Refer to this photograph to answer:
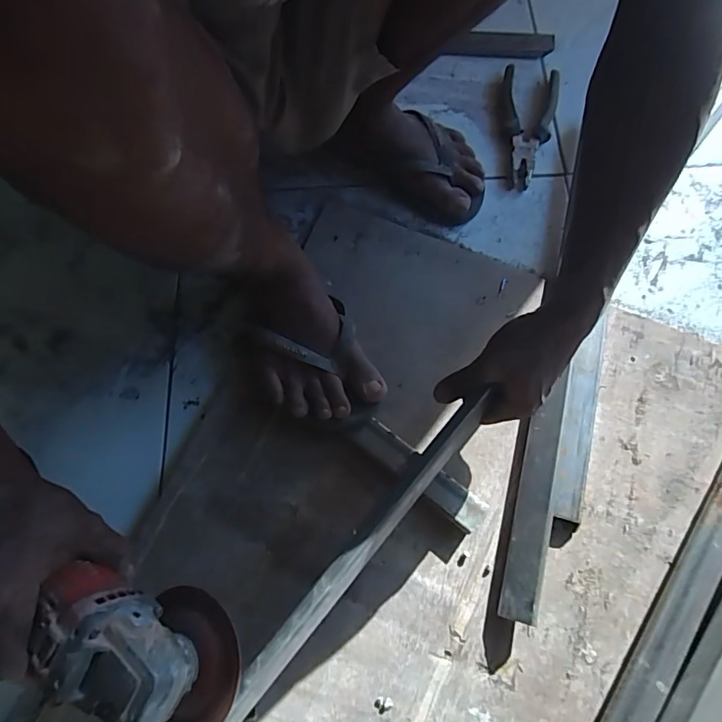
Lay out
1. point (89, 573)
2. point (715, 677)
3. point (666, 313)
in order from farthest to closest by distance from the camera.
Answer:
point (666, 313), point (715, 677), point (89, 573)

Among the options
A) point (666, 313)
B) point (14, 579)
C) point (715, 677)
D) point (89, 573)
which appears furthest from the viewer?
point (666, 313)

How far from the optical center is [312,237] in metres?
0.621

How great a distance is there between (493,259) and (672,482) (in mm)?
315

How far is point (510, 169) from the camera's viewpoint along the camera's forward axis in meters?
0.652

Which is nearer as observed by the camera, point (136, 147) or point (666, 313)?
point (136, 147)

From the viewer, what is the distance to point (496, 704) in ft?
1.486

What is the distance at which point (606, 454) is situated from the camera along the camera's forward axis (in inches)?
20.72

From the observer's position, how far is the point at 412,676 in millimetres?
459

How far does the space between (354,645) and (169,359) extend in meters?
0.367

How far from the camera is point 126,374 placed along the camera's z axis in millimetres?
573

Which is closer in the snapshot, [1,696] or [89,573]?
[89,573]

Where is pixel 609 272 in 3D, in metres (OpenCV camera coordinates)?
(0.195, -0.069, 0.386)

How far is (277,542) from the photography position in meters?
0.497

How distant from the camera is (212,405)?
545 mm

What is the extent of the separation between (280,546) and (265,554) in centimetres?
1.6

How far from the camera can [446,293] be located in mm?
590

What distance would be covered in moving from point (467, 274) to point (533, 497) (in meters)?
0.266

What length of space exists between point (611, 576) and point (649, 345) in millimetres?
258

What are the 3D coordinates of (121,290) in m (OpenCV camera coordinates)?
(-0.299, -0.088, 0.616)

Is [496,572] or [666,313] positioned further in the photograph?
[666,313]

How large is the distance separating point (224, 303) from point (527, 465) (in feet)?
1.262

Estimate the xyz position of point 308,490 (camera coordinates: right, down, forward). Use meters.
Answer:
(-0.055, 0.134, 0.513)
